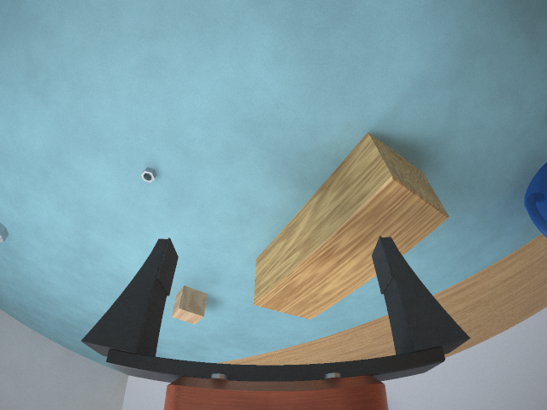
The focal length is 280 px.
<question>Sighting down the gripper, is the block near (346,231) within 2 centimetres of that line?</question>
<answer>no</answer>
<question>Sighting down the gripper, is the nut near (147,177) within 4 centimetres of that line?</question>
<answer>no</answer>
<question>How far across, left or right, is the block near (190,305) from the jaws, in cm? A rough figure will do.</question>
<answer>left by 9 centimetres</answer>
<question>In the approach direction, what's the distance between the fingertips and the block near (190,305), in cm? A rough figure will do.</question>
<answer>5 centimetres</answer>
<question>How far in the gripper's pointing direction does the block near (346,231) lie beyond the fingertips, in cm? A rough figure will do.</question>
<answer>3 centimetres</answer>
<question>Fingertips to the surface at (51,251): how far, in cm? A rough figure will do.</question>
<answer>31 centimetres</answer>
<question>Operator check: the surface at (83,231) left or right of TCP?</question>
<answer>left</answer>
